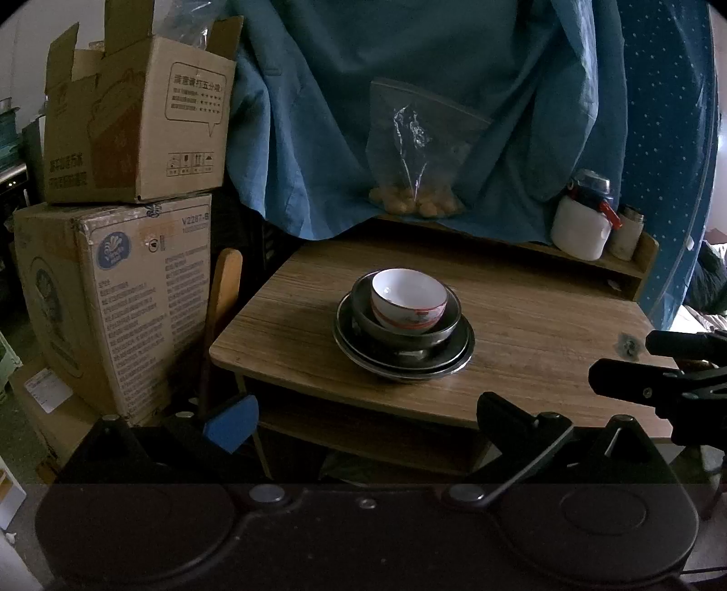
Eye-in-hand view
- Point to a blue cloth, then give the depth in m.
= 318,137, 0.487 meters
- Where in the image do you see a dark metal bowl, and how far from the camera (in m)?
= 450,321, 0.367 meters
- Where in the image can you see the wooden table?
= 536,314
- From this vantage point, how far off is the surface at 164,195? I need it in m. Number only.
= 0.328
